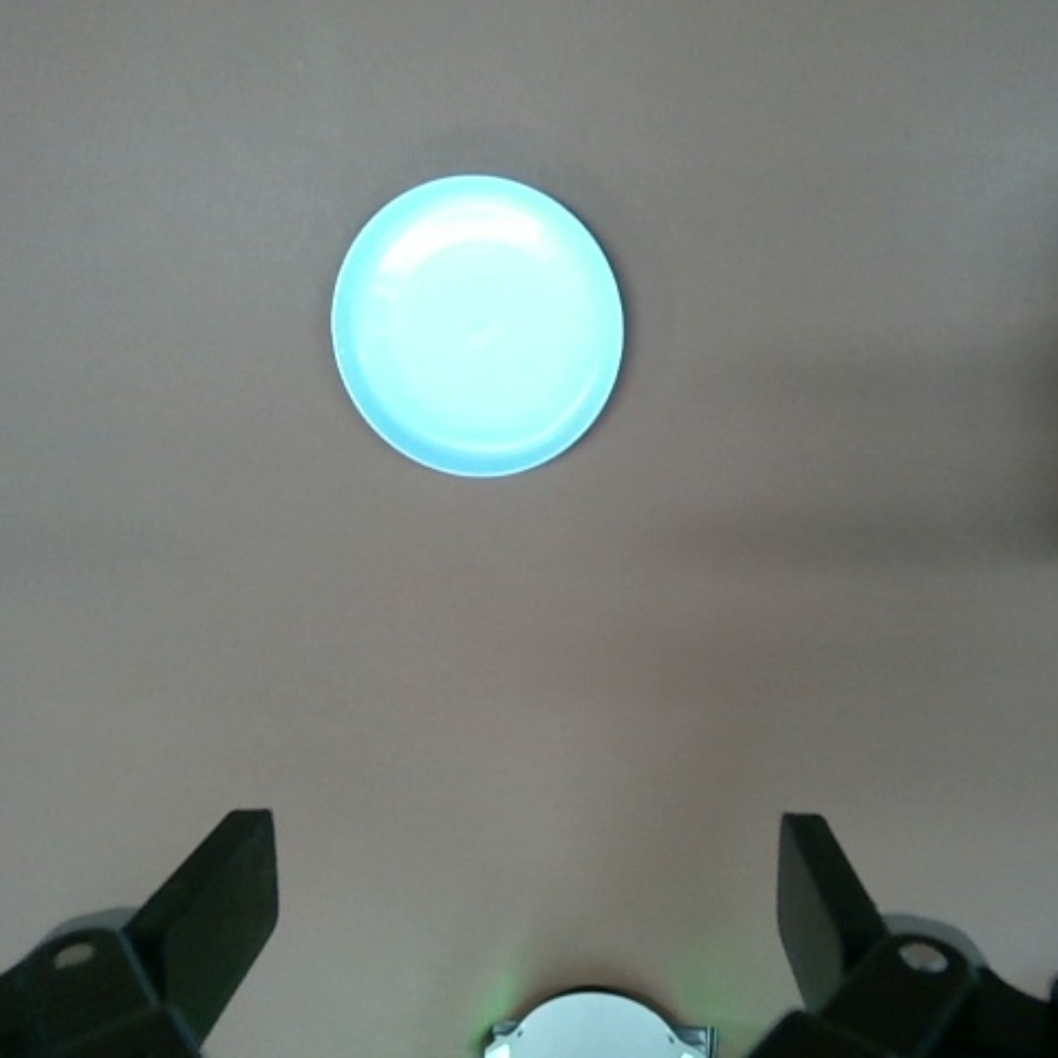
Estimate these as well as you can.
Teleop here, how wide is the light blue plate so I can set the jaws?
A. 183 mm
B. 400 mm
A. 183 mm
